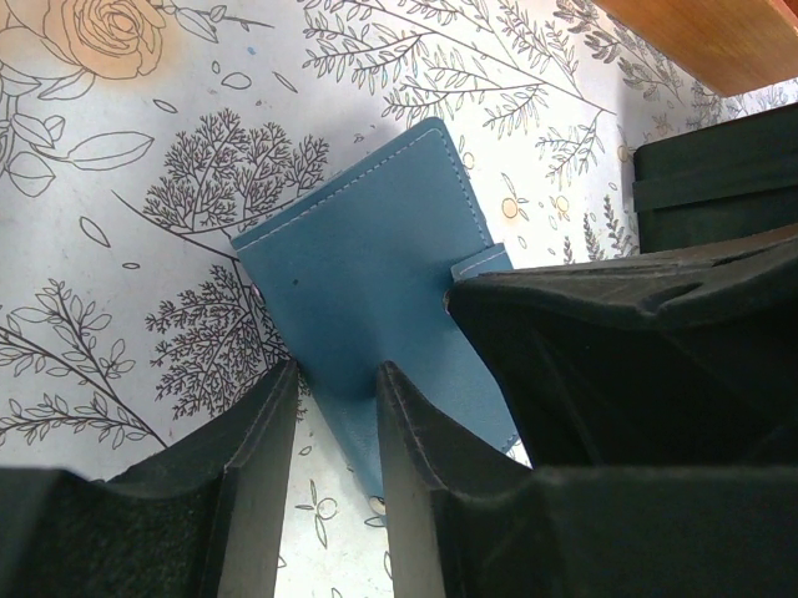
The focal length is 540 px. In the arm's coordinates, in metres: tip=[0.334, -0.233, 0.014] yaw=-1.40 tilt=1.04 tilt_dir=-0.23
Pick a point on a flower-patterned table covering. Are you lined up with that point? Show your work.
Flower-patterned table covering: pixel (61, 137)
Where the gripper would land if lowered straight down: (337, 372)
Offset right in the image ≈ -0.069 m
Offset up in the image ≈ 0.055 m
Image right, in the arm's axes = (cos(yaw), sin(yaw)) = (cos(-1.40), sin(-1.40)) = (0.170, -0.985)
Image up, in the arm's axes = (-sin(yaw), cos(yaw)) = (0.985, 0.170)
Move = offset right × image right + offset up × image up = -0.069 × (0.170, -0.985) + 0.055 × (0.985, 0.170) = (0.042, 0.077) m
New position = tip + move = (0.334, -0.233) + (0.042, 0.077) = (0.376, -0.156) m
Length of the move = √(0.042² + 0.077²) = 0.088 m
Lined up (within 0.02 m)? 0.088 ≥ 0.02, so no
